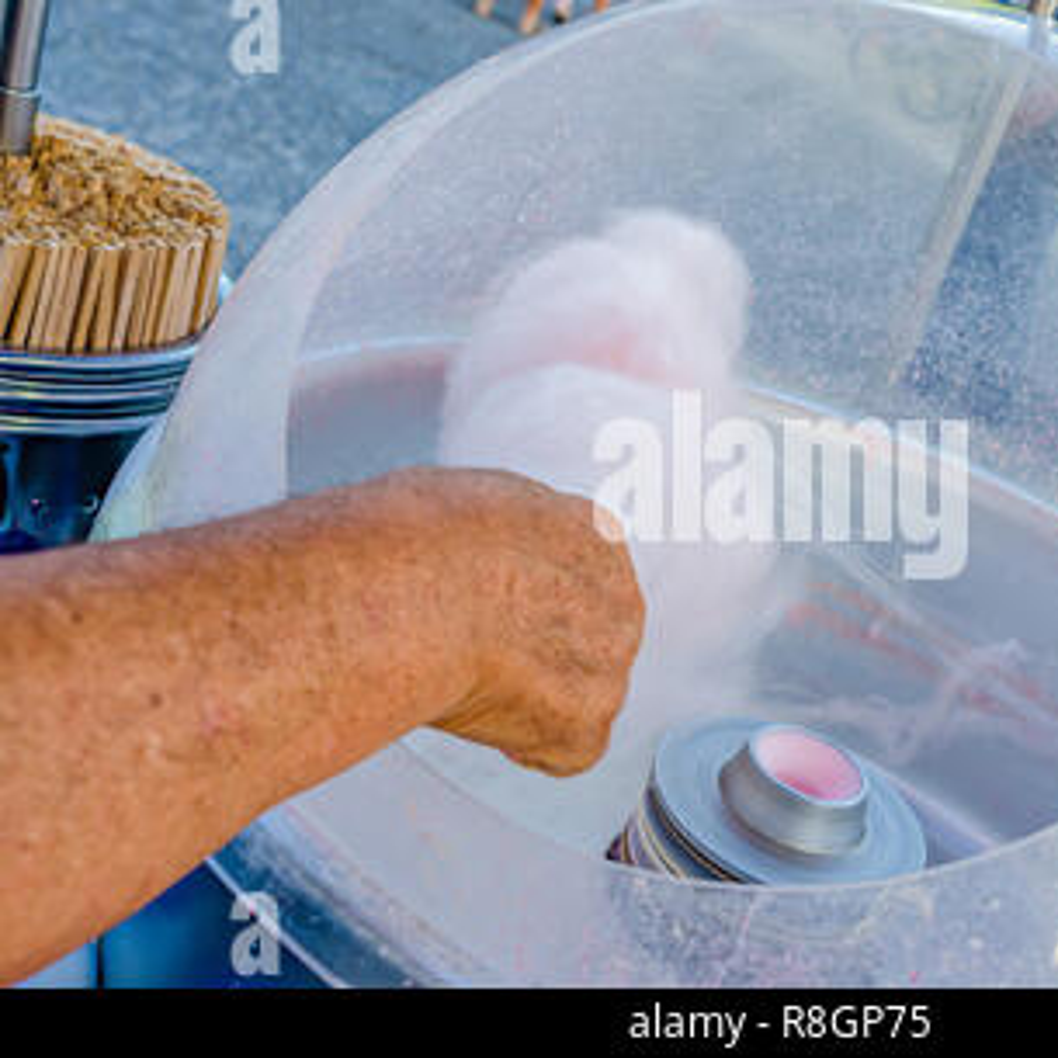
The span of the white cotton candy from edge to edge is 160 millimeters.
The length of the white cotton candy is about 296 millimeters.
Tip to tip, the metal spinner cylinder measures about 127 millimeters.
